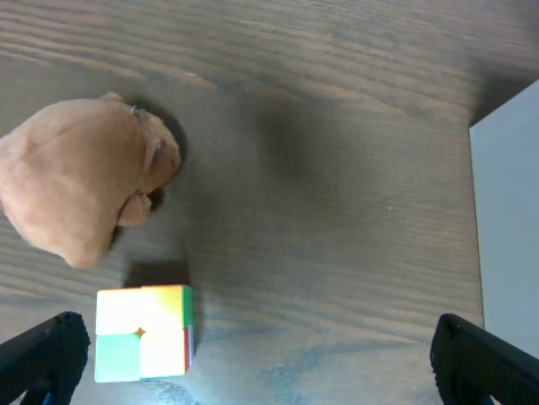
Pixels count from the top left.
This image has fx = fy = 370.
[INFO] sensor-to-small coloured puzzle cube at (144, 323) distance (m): 0.205
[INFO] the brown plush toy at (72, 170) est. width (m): 0.099
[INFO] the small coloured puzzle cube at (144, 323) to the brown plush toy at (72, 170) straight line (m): 0.092
